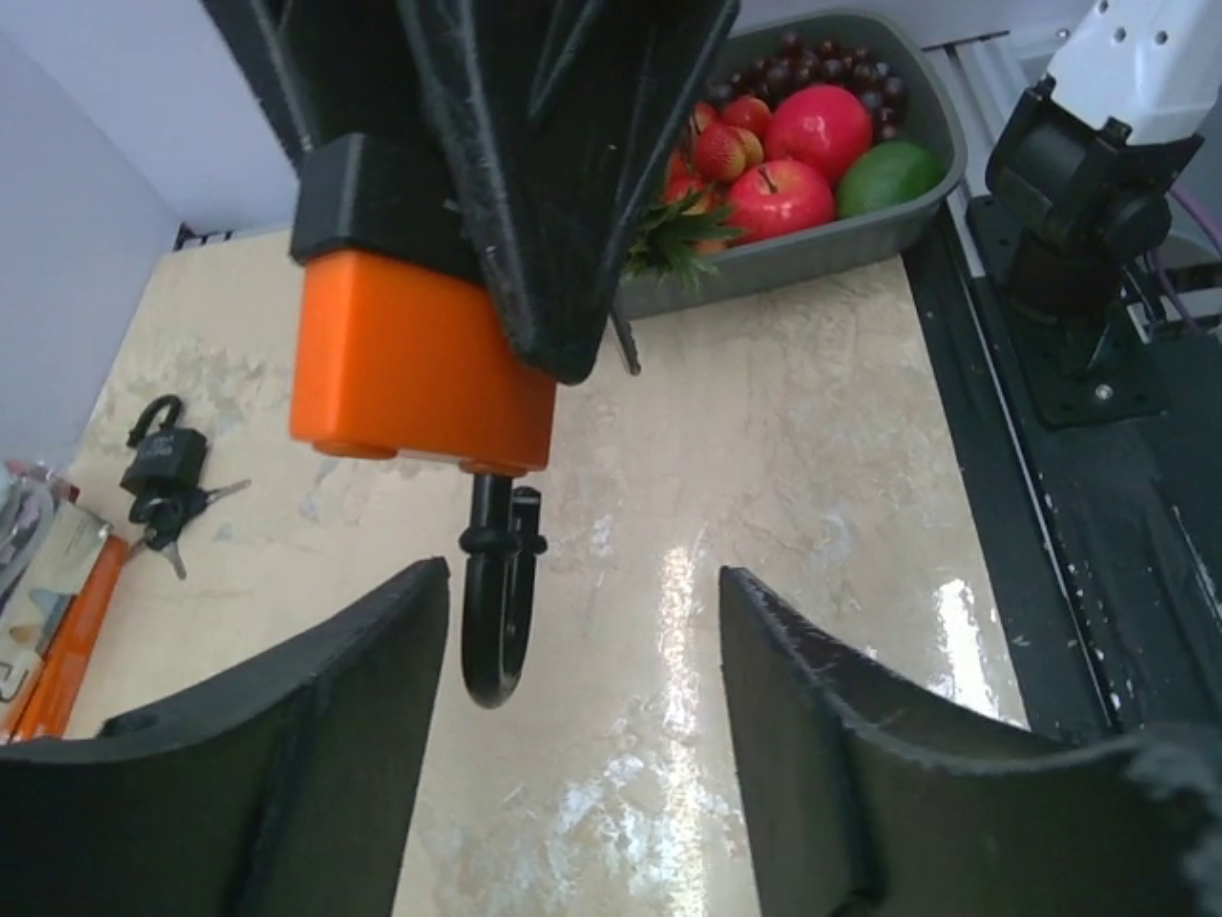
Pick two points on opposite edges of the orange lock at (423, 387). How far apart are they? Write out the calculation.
Physical size: about 2.5 cm
Opposite edges: (416, 453), (437, 274)
Size in pixels = sqrt((437 - 416)^2 + (453 - 274)^2) = 180 px
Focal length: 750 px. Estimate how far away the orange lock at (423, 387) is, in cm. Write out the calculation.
Depth = focal length * physical size / size in pixels = 750 * 2.5 / 180 = 10.4 cm
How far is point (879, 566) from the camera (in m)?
0.43
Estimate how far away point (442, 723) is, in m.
0.10
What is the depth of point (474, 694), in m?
0.12
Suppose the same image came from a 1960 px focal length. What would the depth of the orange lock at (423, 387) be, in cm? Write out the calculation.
Depth = focal length * physical size / size in pixels = 1960 * 2.5 / 180 = 27.2 cm
